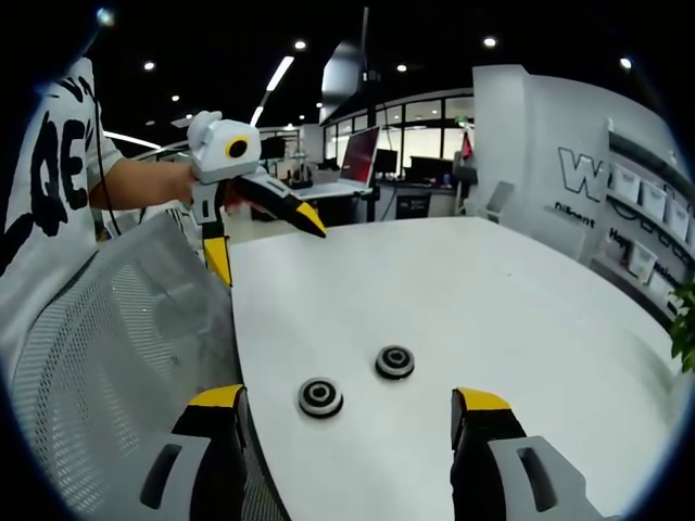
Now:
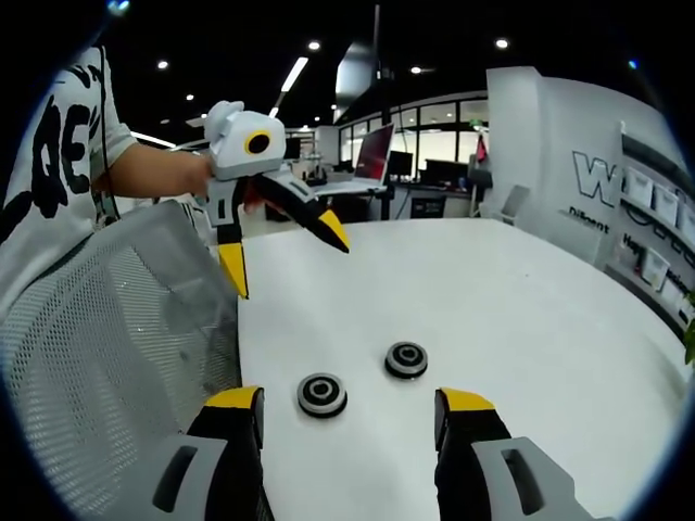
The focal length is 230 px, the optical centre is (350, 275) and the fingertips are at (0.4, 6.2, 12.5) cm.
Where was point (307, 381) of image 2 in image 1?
[307, 385]
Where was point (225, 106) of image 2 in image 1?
[206, 116]
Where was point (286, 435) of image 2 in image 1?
[288, 436]
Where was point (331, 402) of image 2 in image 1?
[329, 404]
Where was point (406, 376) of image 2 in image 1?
[395, 377]
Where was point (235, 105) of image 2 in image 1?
[214, 115]
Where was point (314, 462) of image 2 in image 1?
[317, 459]
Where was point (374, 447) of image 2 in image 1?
[369, 443]
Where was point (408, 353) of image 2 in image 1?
[396, 356]
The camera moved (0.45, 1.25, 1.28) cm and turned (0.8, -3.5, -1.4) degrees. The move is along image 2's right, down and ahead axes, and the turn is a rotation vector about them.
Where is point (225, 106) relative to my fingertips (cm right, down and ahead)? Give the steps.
Same point in image 1: (206, 116)
Lens distortion: too large to triangulate
Depth by eye: about 15.0 cm
Right of the camera: about -11.9 cm
Down from the camera: about -16.1 cm
Offset = (right, down, depth) - fingertips = (-11.9, -16.1, 15.0) - (0.4, 6.2, 12.5) = (-12.3, -22.3, 2.5) cm
Between the fingers? no
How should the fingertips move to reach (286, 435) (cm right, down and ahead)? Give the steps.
Same point in image 1: (288, 436)
Lens distortion: large, but it mostly cancels out here
With the camera's turn undone = (288, 436) rotated by (-0.8, 3.5, 1.4) degrees = (298, 437)
Parallax in x = 298 - 286 = 12 px
Pixels from centre = 298 - 350 = -52 px
Depth = (focal length * move right - pixels from centre * move ahead) / parallax = (230 * 0.45 - (-52) * 1.28) / 12 = (103.5 - (-66.56)) / 12 = 170.06 / 12 = 14.2 cm
Right of the camera: about -5.0 cm
Down from the camera: about 12.4 cm
Offset = (right, down, depth) - fingertips = (-5.0, 12.4, 14.2) - (0.4, 6.2, 12.5) = (-5.4, 6.2, 1.7) cm
Between the fingers? no
